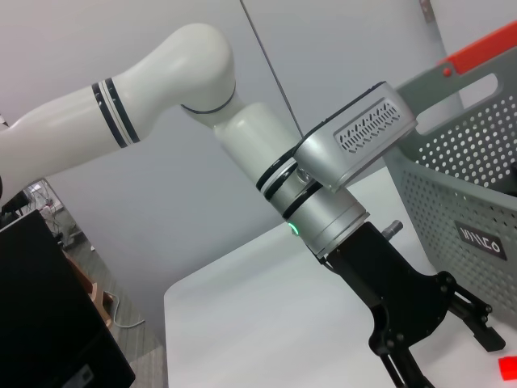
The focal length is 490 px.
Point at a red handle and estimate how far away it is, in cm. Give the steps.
Pixel: (498, 42)
Endpoints: (478, 40), (487, 59)
Apparent span = √((487 − 478)² + (59 − 40)²) = 21 px
Actual span ≈ 2.3 cm
Distance from the camera = focal length × actual span ÷ apparent span = 490 × 2.3 ÷ 21 = 53.7 cm
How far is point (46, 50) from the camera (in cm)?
69.6
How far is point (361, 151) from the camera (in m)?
0.358
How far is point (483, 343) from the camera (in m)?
0.420
